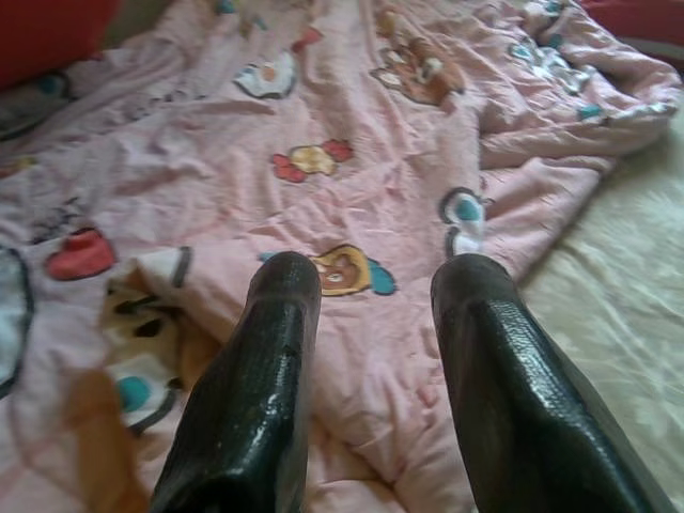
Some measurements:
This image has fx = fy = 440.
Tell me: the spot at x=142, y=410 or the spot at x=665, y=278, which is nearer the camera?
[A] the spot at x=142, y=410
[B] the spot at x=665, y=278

A

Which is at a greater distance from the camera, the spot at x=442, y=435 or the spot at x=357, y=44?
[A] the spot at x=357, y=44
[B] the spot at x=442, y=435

A

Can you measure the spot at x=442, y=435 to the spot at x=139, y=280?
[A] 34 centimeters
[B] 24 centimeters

B

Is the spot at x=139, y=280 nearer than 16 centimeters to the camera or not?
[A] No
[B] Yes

A

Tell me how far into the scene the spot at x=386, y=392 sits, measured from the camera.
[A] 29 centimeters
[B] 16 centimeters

A

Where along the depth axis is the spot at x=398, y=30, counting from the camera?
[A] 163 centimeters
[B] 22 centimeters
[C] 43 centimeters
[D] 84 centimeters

D

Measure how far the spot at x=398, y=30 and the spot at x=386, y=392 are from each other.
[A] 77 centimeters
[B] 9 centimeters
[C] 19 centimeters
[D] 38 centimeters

A

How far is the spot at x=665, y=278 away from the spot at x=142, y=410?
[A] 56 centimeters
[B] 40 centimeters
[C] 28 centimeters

A

